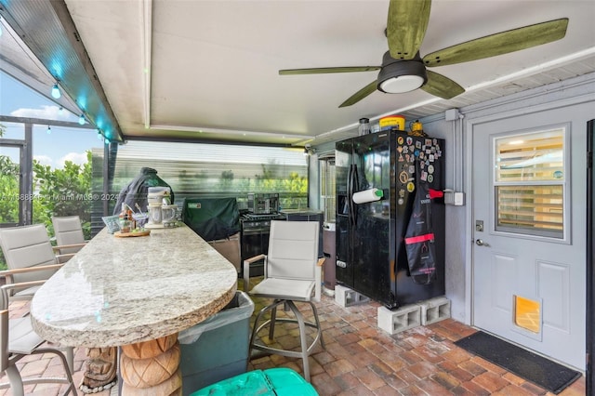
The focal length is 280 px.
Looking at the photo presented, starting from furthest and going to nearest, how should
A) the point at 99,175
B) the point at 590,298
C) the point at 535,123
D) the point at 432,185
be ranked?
the point at 99,175, the point at 432,185, the point at 535,123, the point at 590,298

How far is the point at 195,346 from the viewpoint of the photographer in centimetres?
149

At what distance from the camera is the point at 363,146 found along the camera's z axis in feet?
10.6

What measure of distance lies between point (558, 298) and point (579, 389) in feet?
2.15

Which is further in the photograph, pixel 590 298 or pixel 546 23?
pixel 590 298

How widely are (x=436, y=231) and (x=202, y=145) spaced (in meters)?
4.14

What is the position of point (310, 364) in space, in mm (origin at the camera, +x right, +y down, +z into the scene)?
(105, 1400, 2316)

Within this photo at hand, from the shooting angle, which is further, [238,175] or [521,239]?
[238,175]

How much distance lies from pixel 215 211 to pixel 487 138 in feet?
12.9

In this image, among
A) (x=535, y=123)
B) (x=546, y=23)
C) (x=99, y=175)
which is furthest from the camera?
(x=99, y=175)

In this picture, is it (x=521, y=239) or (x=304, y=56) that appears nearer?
(x=304, y=56)

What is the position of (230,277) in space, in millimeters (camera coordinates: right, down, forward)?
(-298, 351, 1221)

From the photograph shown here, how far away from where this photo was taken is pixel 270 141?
5.54 m

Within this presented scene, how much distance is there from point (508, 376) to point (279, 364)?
1.83 meters

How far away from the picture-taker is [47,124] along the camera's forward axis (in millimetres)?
4090

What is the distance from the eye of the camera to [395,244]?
2.86 m

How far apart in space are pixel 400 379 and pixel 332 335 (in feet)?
2.57

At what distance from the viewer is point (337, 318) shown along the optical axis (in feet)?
10.3

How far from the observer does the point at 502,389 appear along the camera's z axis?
2.04 meters

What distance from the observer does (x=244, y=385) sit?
134 centimetres

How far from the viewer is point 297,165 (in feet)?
19.4

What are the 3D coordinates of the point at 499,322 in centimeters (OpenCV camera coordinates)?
(203, 125, 277)

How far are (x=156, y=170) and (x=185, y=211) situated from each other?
93cm
